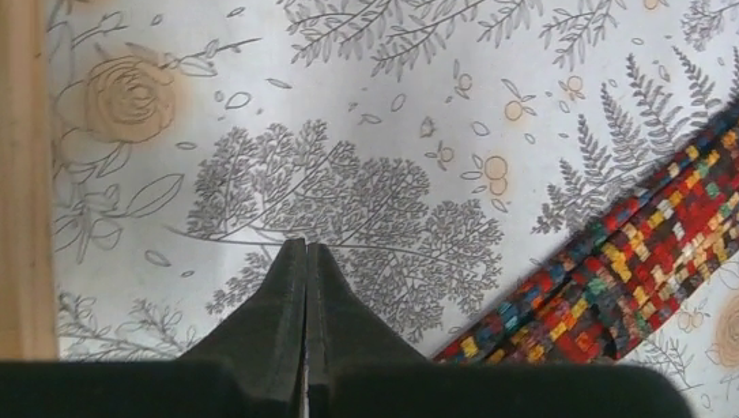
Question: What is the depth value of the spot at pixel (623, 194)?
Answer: 27.6 cm

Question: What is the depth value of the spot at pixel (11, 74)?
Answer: 11.4 cm

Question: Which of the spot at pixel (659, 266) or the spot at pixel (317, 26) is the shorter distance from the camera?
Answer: The spot at pixel (317, 26)

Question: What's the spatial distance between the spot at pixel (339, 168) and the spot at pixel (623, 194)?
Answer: 14.4 cm

